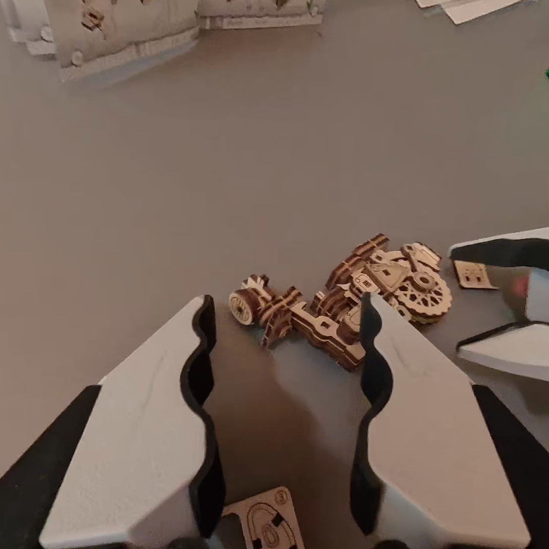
how far away is the grey table @ <74, 221> from the camera in this shot
I need it in centimetres. Use a full sentence. Along the camera's viewing axis, the grey table @ <74, 221> is 15.9 cm out.
What's the depth to the part-built wooden motorcycle model @ <343, 304>? I need it in centimetres. Use a full sentence. The part-built wooden motorcycle model @ <343, 304> has a depth from the camera of 16.1 cm.
Which is more close to camera, the spot at <445, 440> or the spot at <247, 210>? Use a full sentence. Comparing how far the spot at <445, 440> and the spot at <247, 210> are from the camera, the nearer is the spot at <445, 440>.
What's the z-distance of the spot at <52, 489> from the camera? I need it in centimetres. Use a full sentence. From the viewpoint of this photo, the spot at <52, 489> is 6.5 cm away.
is the spot at <28, 476> nearer to camera compared to the spot at <296, 157>
(Y/N) Y.
From this vantage point, how far off is the spot at <53, 412>? I need it in centimetres. Use a full sentence. The distance between the lens and the spot at <53, 412> is 12.7 cm.
The spot at <101, 41> — depth? I need it in centimetres. Use a full sentence. From where the picture was taken, the spot at <101, 41> is about 18.2 cm away.
From the spot at <247, 210>, how far is the grey table @ <74, 221>? I need it in centimetres. Use a full sentence. Between the spot at <247, 210> and the grey table @ <74, 221>, the distance is 7.1 cm.
